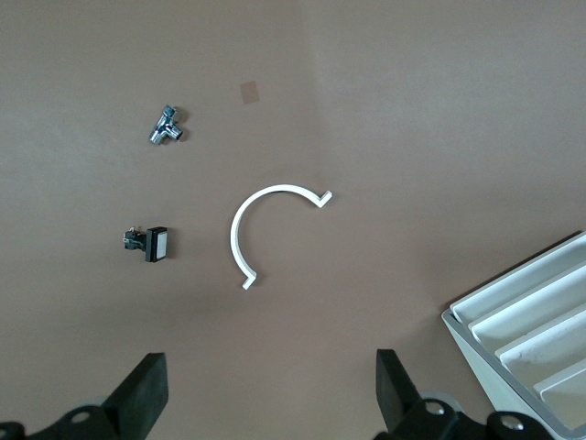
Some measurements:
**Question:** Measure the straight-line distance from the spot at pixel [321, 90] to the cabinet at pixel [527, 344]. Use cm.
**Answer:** About 43.2 cm.

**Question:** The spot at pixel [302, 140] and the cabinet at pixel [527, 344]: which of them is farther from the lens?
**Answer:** The spot at pixel [302, 140].

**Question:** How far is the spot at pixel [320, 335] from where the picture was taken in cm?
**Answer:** About 58.3 cm.

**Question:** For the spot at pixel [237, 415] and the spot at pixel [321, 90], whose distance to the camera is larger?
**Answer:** The spot at pixel [237, 415].

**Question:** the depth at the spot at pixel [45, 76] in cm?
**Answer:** About 51.7 cm.

